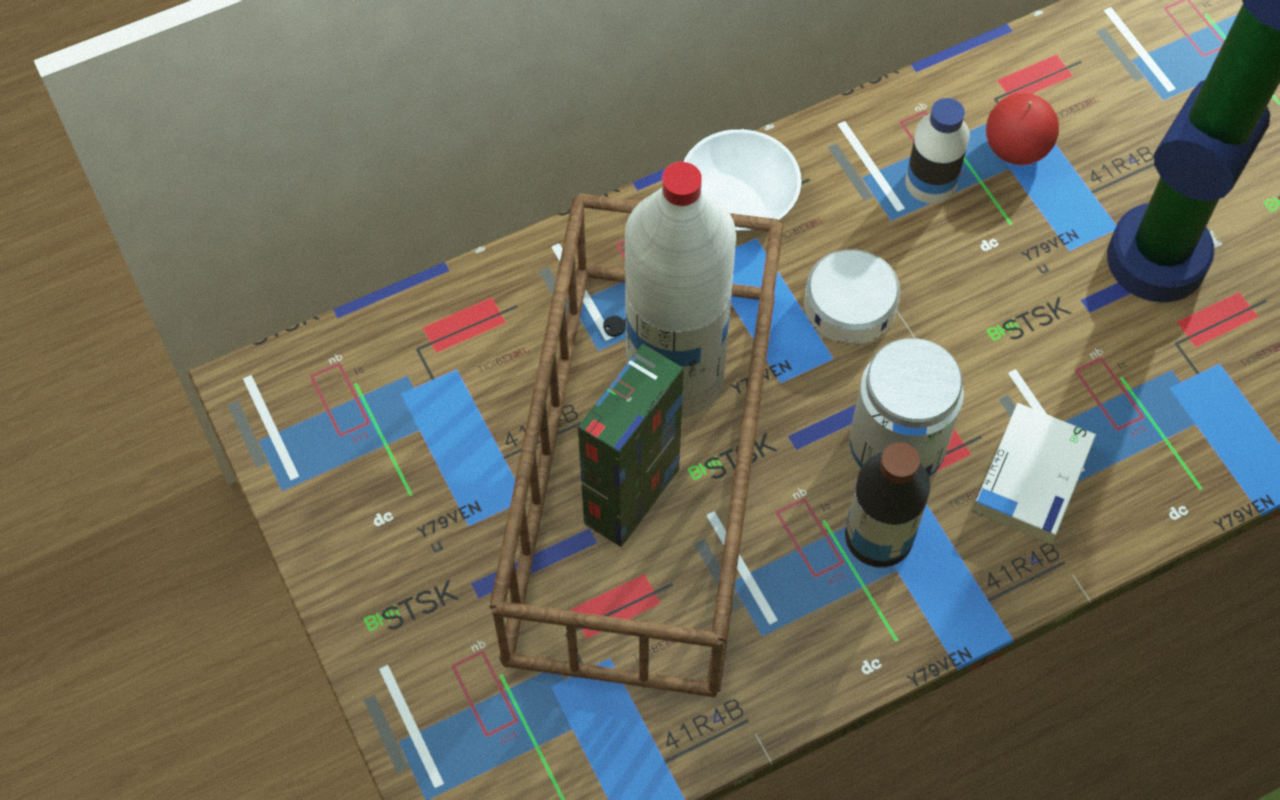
Query: The key at pixel (614, 326) — depth?
Result: 1.71 metres
Query: How far is the bottle at pixel (681, 282) from where the picture was taken?
Result: 1.46 metres
Query: At what distance from the camera does pixel (897, 273) appear?
Result: 1.74 metres
